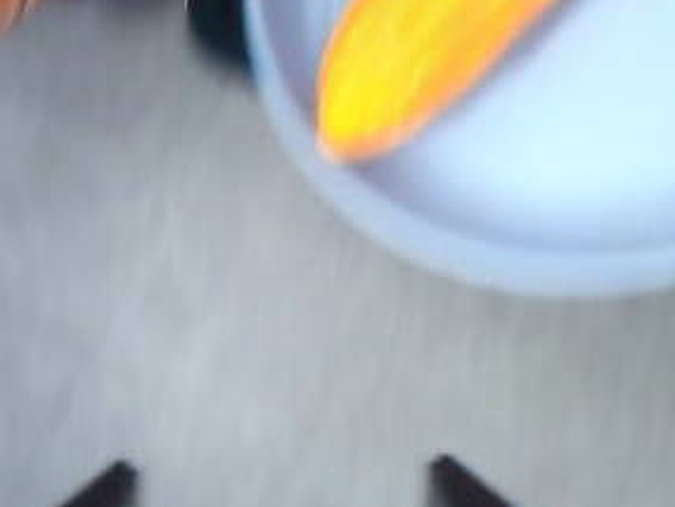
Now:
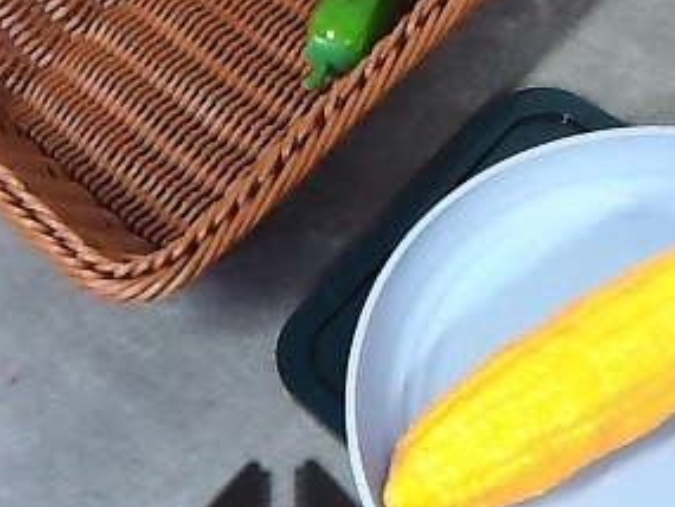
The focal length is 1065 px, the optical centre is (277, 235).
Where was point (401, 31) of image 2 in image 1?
out of view
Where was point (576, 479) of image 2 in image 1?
[523, 50]
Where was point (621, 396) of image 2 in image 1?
out of view
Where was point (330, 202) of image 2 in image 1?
out of view
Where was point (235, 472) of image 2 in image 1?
[186, 161]
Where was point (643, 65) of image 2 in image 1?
out of view
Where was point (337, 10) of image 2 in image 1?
out of view
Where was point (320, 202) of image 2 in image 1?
out of view
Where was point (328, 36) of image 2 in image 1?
out of view
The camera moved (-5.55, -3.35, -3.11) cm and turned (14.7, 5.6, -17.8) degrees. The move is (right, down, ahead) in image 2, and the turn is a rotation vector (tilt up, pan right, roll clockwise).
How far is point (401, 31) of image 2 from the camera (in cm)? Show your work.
Match in image 1: out of view, so can't triangulate
Estimated depth ≈ 38.3 cm
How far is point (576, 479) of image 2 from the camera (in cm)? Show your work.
Match in image 1: (523, 50)
Lens distortion: small
With the camera's turn undone = (523, 50) rotated by (-14.7, -5.6, 17.8) degrees = (418, 388)
Parallax in x = 418 − 576 = -158 px
Pixels from centre = 418 − 277 = 141 px
Depth = (focal length × move right − pixels from centre × move ahead) ÷ parallax = (1065 × (-5.55) − 141 × (-3.11)) ÷ (-158) = (-5910.75 − (-438.51)) ÷ (-158) = -5472.24 ÷ (-158) = 34.6 cm
